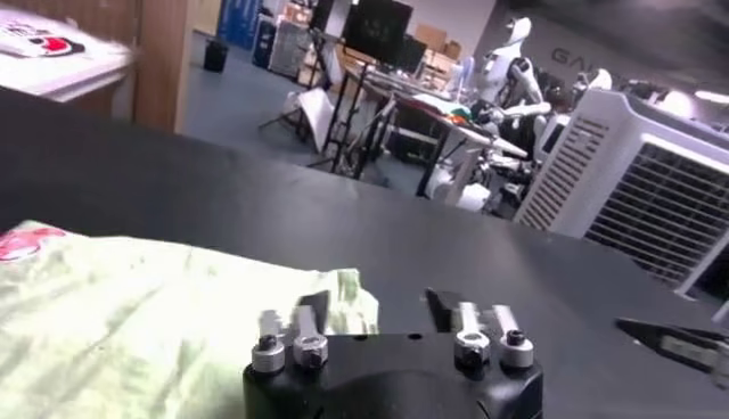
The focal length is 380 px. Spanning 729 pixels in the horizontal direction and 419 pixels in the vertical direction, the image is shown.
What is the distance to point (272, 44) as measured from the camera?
6.16m

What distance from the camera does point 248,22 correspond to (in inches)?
263.11

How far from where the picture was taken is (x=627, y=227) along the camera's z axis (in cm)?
126.0

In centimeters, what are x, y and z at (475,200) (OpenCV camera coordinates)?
(89.2, -7.7, 301.9)

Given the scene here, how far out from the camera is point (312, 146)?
11.174 ft

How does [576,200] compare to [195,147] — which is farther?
[576,200]

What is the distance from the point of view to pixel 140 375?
8.25 inches

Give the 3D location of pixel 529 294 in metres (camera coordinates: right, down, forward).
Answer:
(0.227, 0.116, 0.515)

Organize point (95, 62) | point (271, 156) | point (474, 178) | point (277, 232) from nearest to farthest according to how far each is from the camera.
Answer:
point (277, 232)
point (95, 62)
point (474, 178)
point (271, 156)

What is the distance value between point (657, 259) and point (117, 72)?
5.722 feet

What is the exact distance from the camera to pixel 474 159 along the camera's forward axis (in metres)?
1.86

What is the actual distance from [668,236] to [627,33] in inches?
255.14

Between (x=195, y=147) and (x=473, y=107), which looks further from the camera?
(x=473, y=107)

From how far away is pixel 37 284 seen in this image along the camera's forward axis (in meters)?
0.23

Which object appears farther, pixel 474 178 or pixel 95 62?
pixel 474 178

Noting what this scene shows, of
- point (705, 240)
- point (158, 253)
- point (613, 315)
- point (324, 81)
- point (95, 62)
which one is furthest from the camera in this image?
point (324, 81)

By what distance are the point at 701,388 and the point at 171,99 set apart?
45.66 inches

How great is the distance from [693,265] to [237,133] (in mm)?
2910

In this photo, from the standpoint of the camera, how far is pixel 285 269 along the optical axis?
1.076ft

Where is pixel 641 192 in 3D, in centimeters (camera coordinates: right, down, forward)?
(90.9, -5.7, 121.7)

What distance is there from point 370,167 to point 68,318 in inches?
128.23

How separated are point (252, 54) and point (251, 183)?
23.032 ft

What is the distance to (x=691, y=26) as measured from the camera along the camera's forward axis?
5758 millimetres
